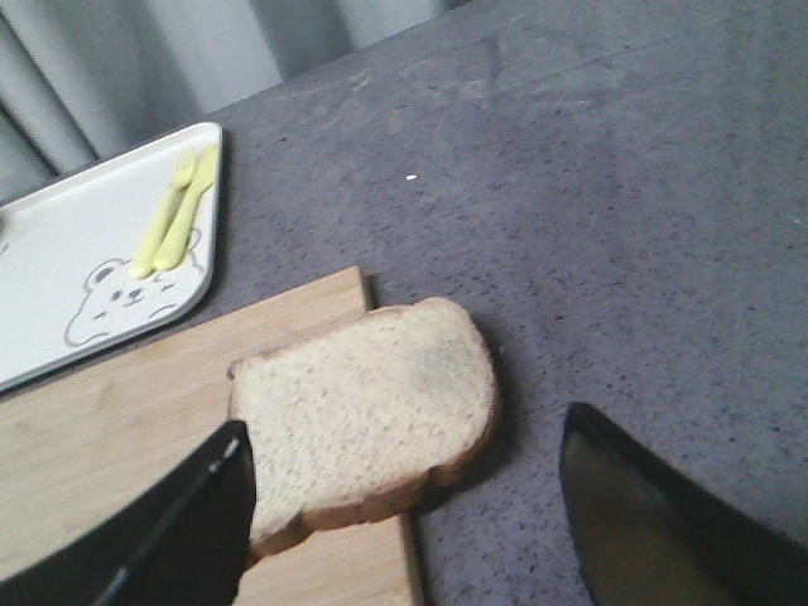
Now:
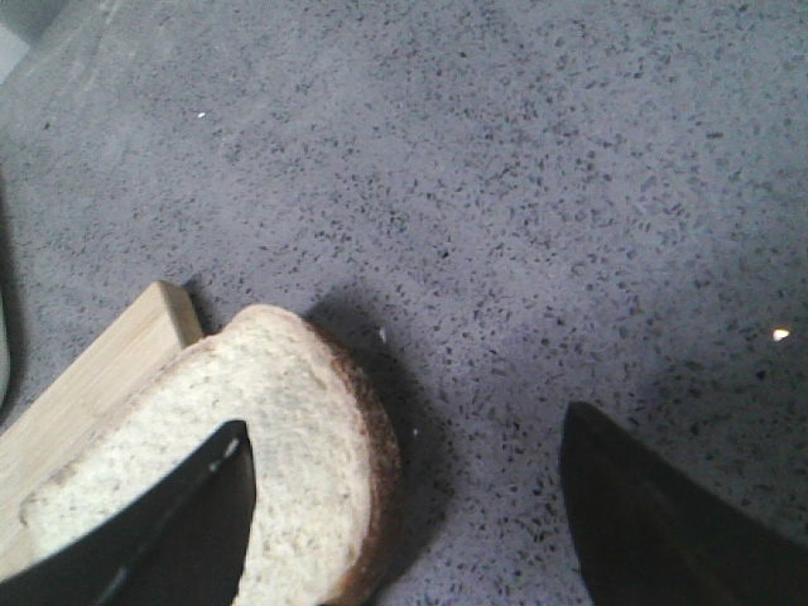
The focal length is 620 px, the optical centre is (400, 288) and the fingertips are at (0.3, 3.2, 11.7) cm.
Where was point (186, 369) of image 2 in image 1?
[380, 318]
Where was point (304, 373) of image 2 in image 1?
[461, 344]
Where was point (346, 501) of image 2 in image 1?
[471, 418]
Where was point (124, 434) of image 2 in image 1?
[324, 343]
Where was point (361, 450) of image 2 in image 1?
[489, 394]
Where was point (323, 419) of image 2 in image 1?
[467, 372]
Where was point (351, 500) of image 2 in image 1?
[474, 418]
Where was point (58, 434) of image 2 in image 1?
[252, 335]
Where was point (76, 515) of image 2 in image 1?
[274, 379]
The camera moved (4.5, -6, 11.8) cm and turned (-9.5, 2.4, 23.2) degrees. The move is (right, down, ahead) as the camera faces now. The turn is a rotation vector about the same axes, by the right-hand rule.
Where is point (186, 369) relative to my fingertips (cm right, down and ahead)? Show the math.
In image 1: (380, 318)
Lens distortion: small
Without the rotation = (380, 318) rotated by (9.5, -2.4, -23.2) degrees = (347, 228)
Shift in x = 347 - 186 = 161 px
Pixels from centre = 347 - 400 = -53 px
Depth = (focal length * move right - pixels from centre * move ahead) / shift = (620 * 4.5 - (-53) * 11.8) / 161 = (2790 - (-625.4)) / 161 = 3415.4 / 161 = 21.2 cm
Right of the camera = (x - centre x) * depth / focal length = (186 - 400) * 21.2 / 620 = -7.3 cm
Down from the camera = (y - centre y) * depth / focal length = (369 - 288) * 21.2 / 620 = 2.8 cm
Offset = (right, down, depth) - fingertips = (-7.3, 2.8, 21.2) - (0.3, 3.2, 11.7) = (-7.6, -0.4, 9.5) cm
Is that point where the fingertips would close? no
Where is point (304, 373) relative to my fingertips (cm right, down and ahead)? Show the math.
In image 1: (461, 344)
Lens distortion: small
Without the rotation = (461, 344) rotated by (9.5, -2.4, -23.2) degrees = (432, 220)
Shift in y = 220 - 373 = -153 px
Pixels from centre = 220 - 288 = -68 px
Depth = (focal length * move down - pixels from centre * move ahead) / shift = (620 * (-6) - (-68) * 11.8) / (-153) = (-3720 - (-802.4)) / (-153) = -2917.6 / (-153) = 19.1 cm
Right of the camera = (x - centre x) * depth / focal length = (304 - 400) * 19.1 / 620 = -3.0 cm
Down from the camera = (y - centre y) * depth / focal length = (373 - 288) * 19.1 / 620 = 2.6 cm
Offset = (right, down, depth) - fingertips = (-3.0, 2.6, 19.1) - (0.3, 3.2, 11.7) = (-3.3, -0.6, 7.4) cm
Is that point where the fingertips would close? no
